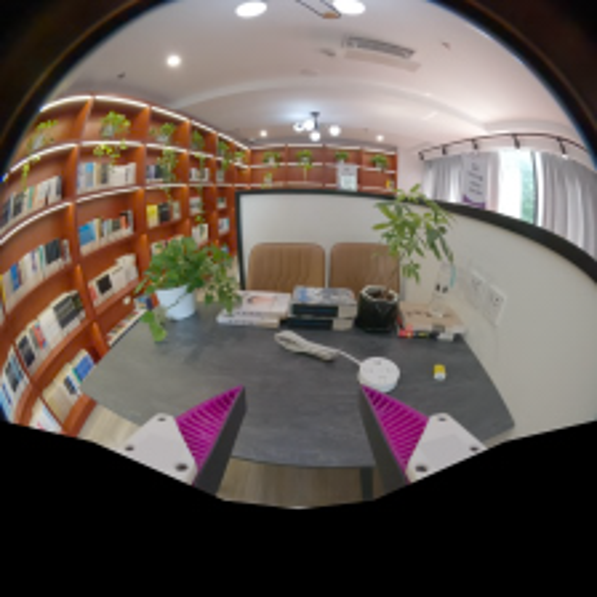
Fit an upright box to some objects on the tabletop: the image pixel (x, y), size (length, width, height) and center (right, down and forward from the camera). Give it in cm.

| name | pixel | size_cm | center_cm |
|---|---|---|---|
| white round power strip | [379, 374] | [9.9, 8.8, 3.3] | [19.0, 18.8, 52.0] |

